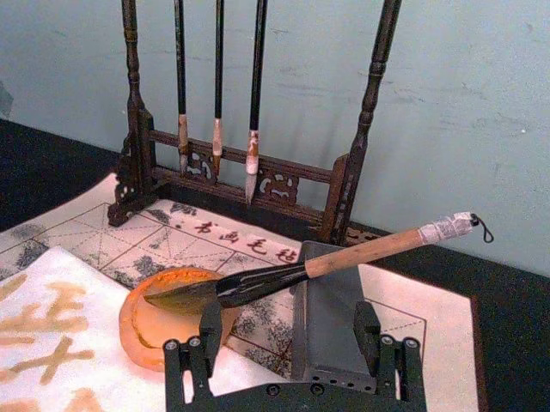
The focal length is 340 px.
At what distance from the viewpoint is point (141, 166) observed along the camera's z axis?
1.320 feet

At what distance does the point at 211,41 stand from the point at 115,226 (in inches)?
10.49

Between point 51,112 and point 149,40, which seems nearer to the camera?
point 149,40

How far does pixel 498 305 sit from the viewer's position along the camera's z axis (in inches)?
13.25

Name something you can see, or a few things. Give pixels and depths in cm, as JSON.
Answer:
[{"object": "block", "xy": [331, 323], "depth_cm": 22.1}, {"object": "brush", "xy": [344, 255], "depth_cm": 23.8}]

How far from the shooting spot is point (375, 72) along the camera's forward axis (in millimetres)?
270

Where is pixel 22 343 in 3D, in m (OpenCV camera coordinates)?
(-0.190, 0.105, 0.255)

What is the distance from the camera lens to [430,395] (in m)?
0.244

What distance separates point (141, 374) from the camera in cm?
24.1

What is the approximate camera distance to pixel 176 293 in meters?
0.293

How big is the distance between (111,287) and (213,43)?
12.90 inches

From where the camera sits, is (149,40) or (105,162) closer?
(149,40)

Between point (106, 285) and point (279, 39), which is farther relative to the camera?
point (279, 39)

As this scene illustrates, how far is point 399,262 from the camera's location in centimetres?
38.4

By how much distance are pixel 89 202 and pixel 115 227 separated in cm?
7.2

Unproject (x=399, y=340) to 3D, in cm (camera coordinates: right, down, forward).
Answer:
(10.7, 11.4, 28.5)

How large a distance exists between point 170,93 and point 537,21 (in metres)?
0.440

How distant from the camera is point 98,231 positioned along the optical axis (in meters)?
0.390
